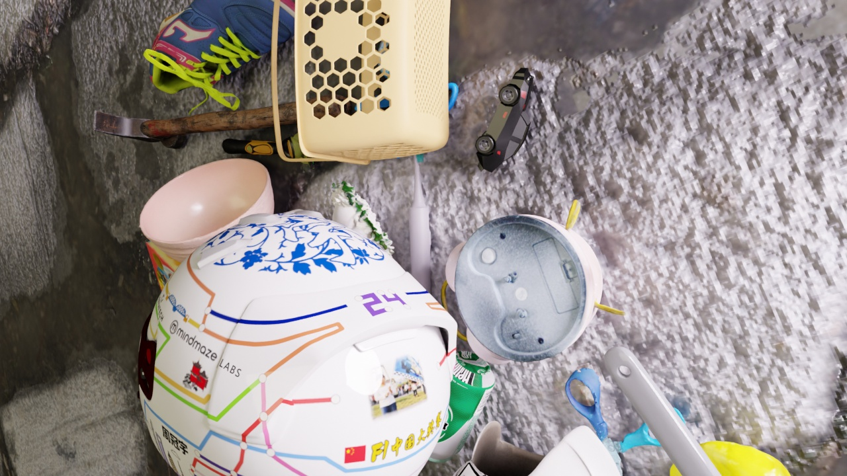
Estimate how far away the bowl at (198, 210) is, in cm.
69.7
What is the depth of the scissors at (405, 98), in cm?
59.1
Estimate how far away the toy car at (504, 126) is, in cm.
51.1
